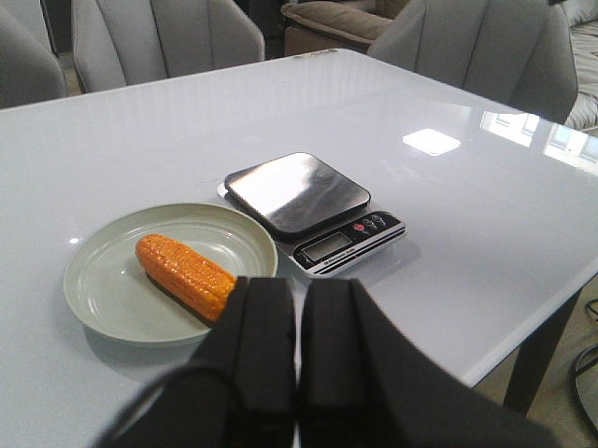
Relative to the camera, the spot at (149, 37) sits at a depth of 1.183 metres.
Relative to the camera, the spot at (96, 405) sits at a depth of 0.352 metres.
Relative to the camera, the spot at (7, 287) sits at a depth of 0.446 metres.
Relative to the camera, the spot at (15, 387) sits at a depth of 0.361 metres.
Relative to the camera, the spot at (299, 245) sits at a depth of 0.482 metres.
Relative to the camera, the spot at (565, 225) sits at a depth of 0.581 metres.
